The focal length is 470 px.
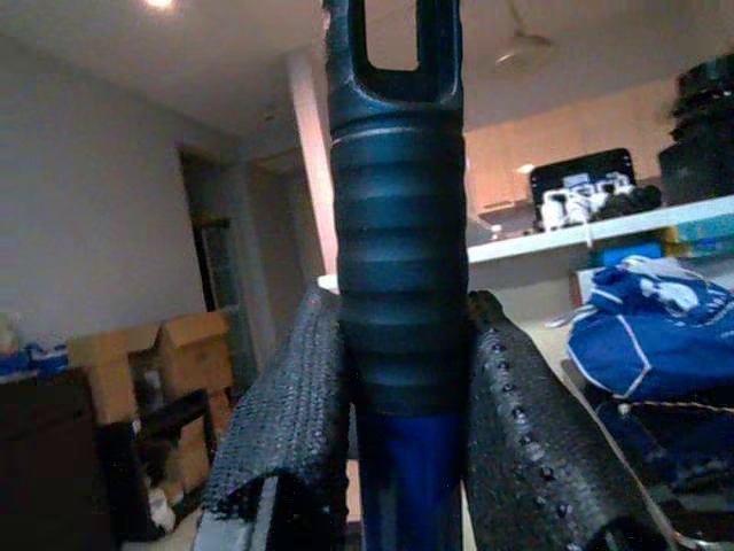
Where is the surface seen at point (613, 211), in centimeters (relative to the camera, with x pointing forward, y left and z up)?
(102.8, -55.9, 13.0)

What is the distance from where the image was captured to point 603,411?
73.8cm

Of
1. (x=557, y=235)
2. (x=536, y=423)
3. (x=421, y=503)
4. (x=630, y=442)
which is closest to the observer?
(x=536, y=423)

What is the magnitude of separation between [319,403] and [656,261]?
1.018 m

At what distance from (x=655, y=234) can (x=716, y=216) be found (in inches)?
4.22

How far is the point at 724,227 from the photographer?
0.842 metres

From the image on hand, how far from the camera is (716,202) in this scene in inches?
33.33

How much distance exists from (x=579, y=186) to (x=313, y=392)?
4.435 feet

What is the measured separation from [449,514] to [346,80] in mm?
79

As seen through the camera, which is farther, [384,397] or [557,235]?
[557,235]

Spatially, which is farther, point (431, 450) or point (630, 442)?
point (630, 442)

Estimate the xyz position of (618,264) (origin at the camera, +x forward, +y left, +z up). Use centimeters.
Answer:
(92.6, -51.5, 1.1)

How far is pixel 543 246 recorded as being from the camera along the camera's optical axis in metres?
0.933

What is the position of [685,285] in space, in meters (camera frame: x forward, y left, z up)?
(0.775, -0.545, -0.026)

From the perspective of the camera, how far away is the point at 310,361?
72 millimetres

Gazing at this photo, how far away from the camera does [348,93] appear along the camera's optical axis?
0.075 m

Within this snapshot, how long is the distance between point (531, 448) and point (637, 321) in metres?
0.857

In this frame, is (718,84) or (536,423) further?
(718,84)

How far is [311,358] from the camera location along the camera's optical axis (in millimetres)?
73

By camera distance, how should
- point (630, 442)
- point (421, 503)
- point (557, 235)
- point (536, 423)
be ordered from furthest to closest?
point (557, 235) → point (630, 442) → point (421, 503) → point (536, 423)

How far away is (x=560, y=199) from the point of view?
126.4cm

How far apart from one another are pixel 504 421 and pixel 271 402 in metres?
0.033

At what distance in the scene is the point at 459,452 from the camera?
0.081 metres
